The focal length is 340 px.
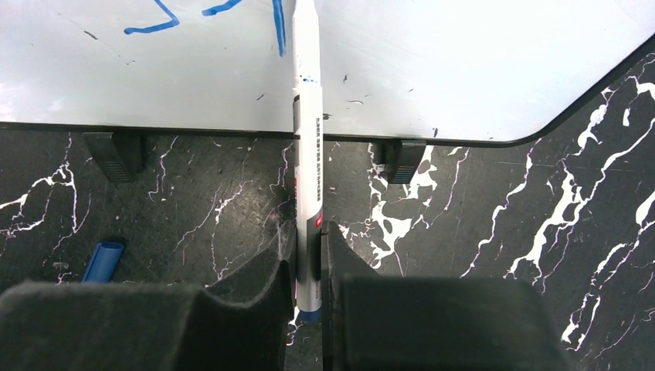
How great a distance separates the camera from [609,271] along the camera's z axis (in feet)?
0.758

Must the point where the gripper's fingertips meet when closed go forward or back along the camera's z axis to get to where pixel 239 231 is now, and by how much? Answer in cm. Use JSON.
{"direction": "forward", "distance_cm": 5.5}

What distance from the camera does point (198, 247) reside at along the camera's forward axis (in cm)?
20.4

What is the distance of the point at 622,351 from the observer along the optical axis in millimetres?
245

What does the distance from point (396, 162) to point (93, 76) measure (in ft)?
0.456

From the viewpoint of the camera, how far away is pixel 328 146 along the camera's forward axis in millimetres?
199

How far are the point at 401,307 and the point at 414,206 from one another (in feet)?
0.605

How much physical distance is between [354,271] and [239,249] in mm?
134

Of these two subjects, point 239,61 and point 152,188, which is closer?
point 239,61

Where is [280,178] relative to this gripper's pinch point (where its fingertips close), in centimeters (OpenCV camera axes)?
(-2.0, -2.4, 5.1)

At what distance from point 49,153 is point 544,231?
30.7 cm

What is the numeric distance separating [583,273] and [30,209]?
13.96 inches

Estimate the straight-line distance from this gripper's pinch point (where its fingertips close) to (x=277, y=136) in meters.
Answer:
0.054

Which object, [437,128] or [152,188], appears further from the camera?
[152,188]

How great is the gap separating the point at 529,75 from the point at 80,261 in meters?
0.255

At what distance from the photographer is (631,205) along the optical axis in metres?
0.223

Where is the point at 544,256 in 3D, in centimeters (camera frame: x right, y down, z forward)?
(14.6, 4.6, 22.5)

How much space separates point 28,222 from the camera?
0.634 feet

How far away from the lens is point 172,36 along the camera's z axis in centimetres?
11.4

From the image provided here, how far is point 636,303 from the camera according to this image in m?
0.238

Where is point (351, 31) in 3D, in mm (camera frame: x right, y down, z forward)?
(8, -53, 112)

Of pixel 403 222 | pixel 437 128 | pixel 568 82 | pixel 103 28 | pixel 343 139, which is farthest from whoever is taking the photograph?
pixel 403 222

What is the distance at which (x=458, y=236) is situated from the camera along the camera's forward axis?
0.217m

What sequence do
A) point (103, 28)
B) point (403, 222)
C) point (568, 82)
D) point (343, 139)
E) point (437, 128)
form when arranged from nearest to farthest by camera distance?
point (103, 28)
point (568, 82)
point (437, 128)
point (343, 139)
point (403, 222)

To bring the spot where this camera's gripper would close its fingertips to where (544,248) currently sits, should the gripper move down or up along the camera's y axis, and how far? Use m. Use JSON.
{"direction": "down", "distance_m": 0.022}

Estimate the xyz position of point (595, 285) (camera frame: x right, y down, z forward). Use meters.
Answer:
(0.188, 0.068, 0.232)

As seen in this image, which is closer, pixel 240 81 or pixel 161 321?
pixel 161 321
